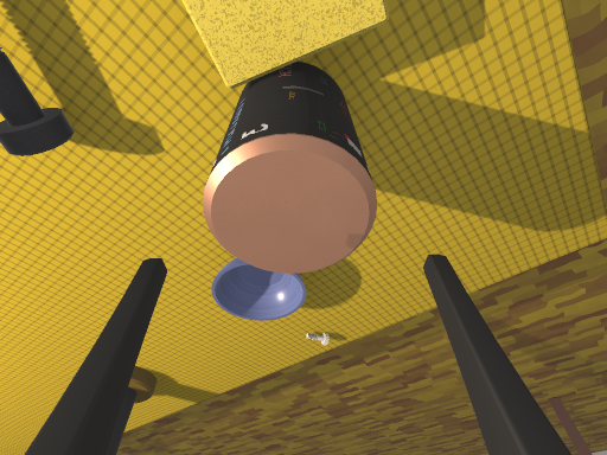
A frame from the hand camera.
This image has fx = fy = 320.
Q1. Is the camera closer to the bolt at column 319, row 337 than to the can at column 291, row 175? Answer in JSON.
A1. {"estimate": false}

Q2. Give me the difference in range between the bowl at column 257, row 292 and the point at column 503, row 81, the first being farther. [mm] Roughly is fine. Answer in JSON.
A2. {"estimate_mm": 124}

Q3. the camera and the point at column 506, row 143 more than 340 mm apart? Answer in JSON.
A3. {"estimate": false}

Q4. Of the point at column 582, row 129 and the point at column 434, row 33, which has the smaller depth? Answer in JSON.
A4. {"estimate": "point at column 434, row 33"}

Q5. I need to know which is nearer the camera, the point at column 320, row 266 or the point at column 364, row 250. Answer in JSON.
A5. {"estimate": "point at column 320, row 266"}

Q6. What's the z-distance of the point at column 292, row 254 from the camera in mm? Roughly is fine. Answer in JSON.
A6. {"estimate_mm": 147}

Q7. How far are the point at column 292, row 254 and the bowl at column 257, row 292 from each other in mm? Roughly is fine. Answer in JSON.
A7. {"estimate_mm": 193}

